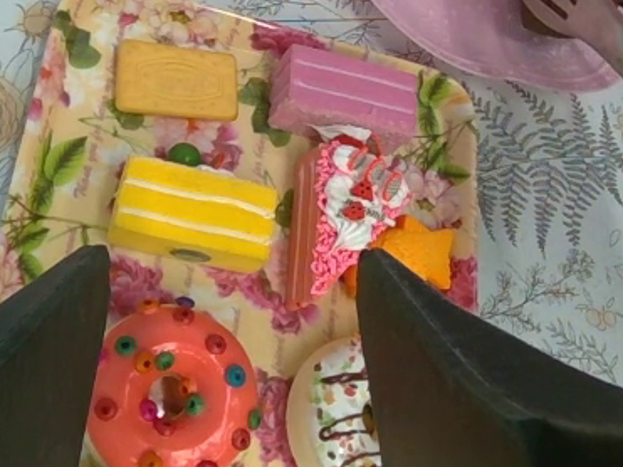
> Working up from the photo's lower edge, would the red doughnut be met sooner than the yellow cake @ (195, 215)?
yes
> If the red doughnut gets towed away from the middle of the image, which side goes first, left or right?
left
